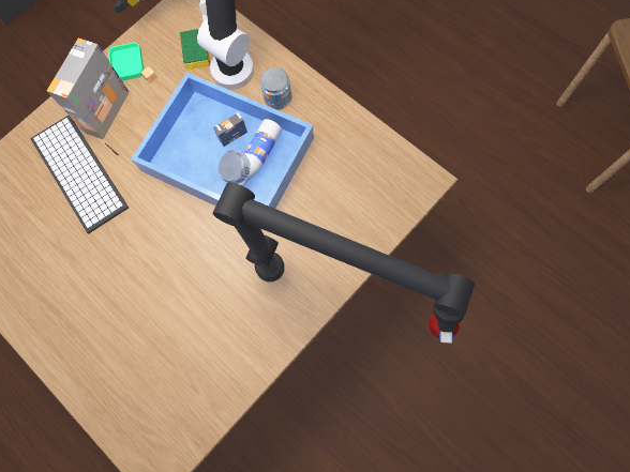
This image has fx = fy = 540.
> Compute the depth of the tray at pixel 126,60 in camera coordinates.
1.62 meters.
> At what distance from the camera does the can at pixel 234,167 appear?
1.39 meters.
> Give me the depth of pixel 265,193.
1.47 meters.
